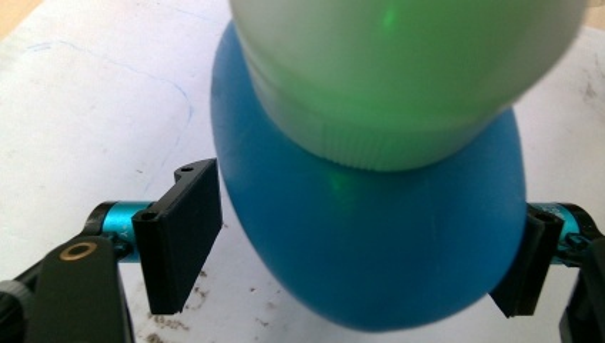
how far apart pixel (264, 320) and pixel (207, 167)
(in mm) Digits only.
132

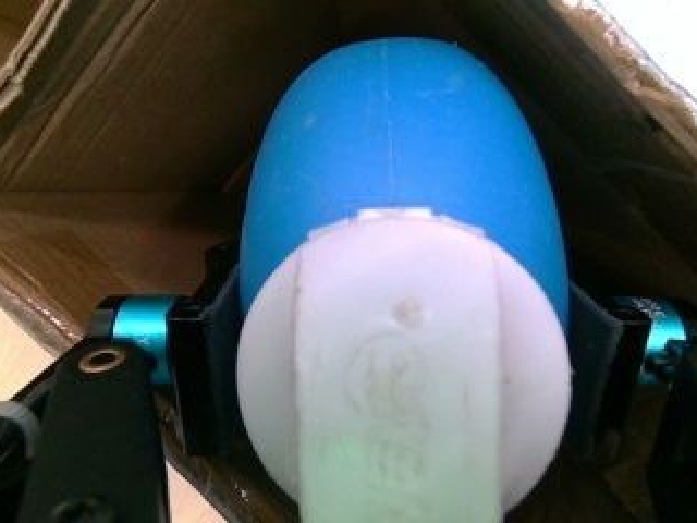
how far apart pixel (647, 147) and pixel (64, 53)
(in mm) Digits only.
99

